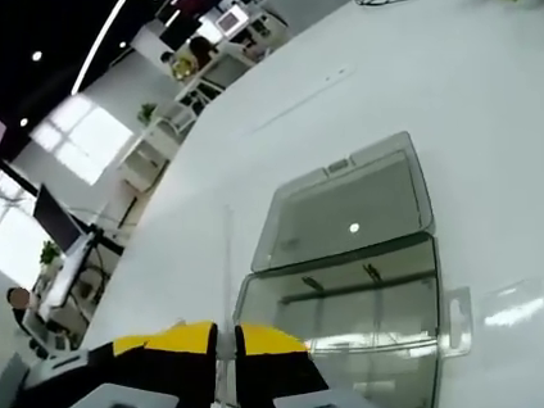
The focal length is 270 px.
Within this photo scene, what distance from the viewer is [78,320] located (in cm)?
207.9

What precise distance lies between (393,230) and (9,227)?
5088 millimetres

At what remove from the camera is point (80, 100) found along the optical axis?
429.4 cm

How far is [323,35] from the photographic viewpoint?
2.267ft

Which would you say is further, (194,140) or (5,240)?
(5,240)

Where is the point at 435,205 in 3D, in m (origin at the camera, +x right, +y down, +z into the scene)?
(0.141, 0.002, 0.201)

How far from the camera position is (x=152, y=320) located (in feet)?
1.260

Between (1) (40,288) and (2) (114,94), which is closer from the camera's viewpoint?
(1) (40,288)

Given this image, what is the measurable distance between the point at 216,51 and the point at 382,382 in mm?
2160

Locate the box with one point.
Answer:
[354,320]

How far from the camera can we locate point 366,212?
0.218 meters

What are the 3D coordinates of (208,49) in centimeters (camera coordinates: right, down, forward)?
(-45.1, -120.6, 182.0)

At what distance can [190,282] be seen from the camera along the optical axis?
38.1 centimetres

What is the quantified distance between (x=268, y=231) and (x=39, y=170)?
5213 mm

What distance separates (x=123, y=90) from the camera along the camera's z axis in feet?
16.321

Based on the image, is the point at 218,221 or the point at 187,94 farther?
the point at 187,94

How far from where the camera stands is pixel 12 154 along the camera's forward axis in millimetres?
3104

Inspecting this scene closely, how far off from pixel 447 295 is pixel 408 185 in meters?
0.091
